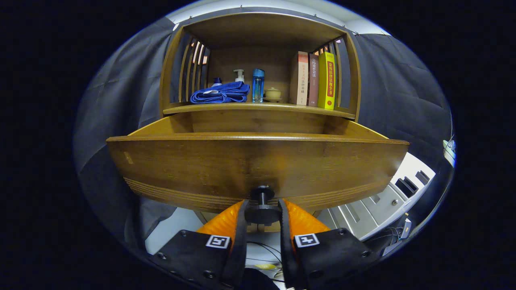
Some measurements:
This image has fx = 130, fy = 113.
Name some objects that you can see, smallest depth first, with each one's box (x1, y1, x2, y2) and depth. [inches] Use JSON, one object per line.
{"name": "wooden shelf cabinet", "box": [107, 13, 409, 213], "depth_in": 4.9}
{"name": "blue folded towel", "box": [190, 81, 250, 104], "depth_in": 14.9}
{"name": "dark red book", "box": [307, 54, 319, 107], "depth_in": 15.6}
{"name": "yellow book", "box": [318, 52, 335, 110], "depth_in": 15.7}
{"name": "blue water bottle", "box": [252, 68, 264, 103], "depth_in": 19.8}

